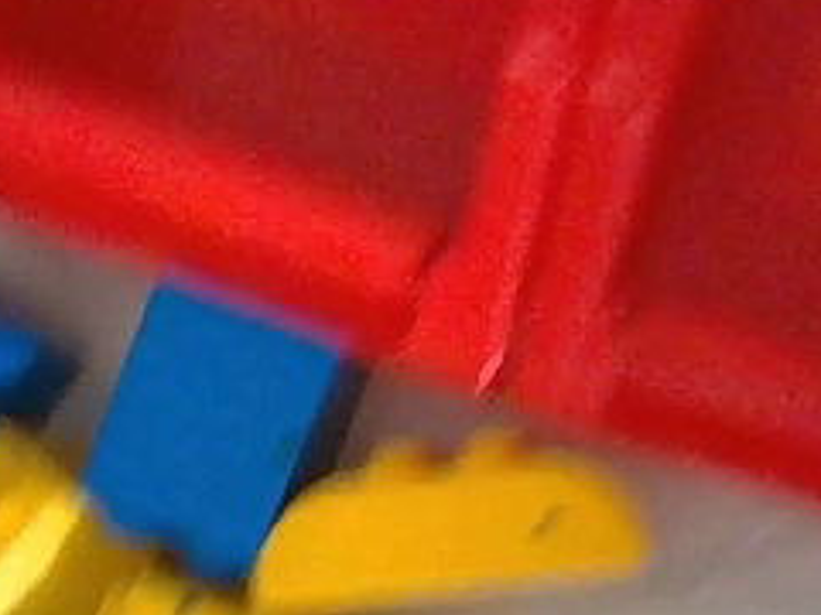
Tell me how wide the yellow lego located at x=415, y=527 is. (in centimeters) No need to be exact.
A gripper closing on the yellow lego located at x=415, y=527 needs an opening of about 2 centimetres.
What's the biggest dimension of the yellow lego located at x=415, y=527, in centimeters? No need to be exact.
In real life, the yellow lego located at x=415, y=527 is about 6 centimetres long.
